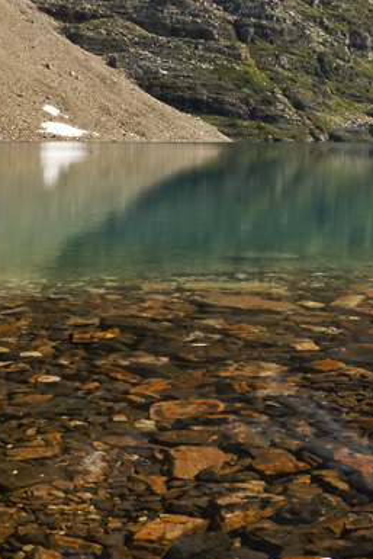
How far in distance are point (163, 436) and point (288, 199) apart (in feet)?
105

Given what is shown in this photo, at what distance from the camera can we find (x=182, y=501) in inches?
312

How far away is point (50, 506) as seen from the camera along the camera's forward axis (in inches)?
307

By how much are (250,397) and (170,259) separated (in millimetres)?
12014

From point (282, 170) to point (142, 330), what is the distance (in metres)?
49.2

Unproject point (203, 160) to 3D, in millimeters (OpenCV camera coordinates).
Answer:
(1495, -10260, 71910)

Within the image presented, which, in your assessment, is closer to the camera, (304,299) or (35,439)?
(35,439)

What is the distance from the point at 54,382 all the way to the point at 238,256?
12597 mm

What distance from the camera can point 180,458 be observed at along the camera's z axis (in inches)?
348

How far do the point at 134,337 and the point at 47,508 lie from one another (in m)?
6.33

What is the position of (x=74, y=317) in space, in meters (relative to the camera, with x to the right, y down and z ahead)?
(-1.97, 0.64, 15.43)

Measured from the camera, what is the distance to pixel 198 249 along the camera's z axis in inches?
964

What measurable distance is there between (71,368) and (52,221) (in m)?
17.7

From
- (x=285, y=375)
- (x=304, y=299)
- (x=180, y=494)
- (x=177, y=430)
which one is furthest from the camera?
(x=304, y=299)

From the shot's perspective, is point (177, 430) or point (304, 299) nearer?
point (177, 430)

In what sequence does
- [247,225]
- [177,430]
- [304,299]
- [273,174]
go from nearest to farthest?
1. [177,430]
2. [304,299]
3. [247,225]
4. [273,174]

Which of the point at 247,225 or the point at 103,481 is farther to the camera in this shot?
the point at 247,225

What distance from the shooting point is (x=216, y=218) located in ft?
106

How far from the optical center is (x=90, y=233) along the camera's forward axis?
27216mm

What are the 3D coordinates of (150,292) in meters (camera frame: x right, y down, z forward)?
(-0.75, 0.25, 18.02)

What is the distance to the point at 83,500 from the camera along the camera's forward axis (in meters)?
7.94

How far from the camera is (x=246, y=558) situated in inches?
274

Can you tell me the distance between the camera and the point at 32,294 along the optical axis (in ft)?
57.9
